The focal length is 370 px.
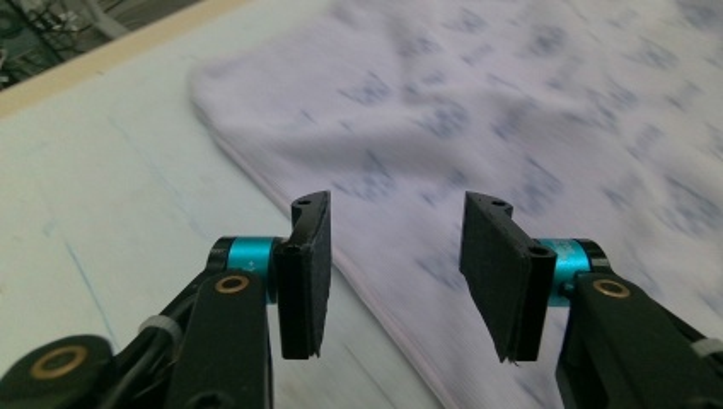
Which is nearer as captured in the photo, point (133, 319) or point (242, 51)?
point (133, 319)

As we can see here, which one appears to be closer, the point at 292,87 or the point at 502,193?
the point at 502,193

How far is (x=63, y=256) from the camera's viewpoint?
0.182 m

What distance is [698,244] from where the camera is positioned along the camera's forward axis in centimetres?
16.1

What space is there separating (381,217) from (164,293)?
0.347 feet

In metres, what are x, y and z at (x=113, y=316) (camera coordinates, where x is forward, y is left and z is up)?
(0.163, 0.110, -0.049)

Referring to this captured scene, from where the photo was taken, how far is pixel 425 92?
22.8 centimetres

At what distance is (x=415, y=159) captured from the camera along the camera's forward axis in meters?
0.200

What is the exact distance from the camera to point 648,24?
251 millimetres

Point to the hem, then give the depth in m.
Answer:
[375,302], 0.158 m

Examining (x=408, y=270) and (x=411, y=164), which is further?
(x=411, y=164)

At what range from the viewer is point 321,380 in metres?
0.143

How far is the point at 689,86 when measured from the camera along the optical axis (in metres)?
0.215

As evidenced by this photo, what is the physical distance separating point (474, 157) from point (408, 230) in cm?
5.8

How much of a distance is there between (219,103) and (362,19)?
4.99 inches

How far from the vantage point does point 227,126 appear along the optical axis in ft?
0.741

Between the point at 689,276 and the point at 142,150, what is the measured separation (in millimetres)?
283

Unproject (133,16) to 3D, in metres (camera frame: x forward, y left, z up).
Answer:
(1.580, 0.981, 0.812)
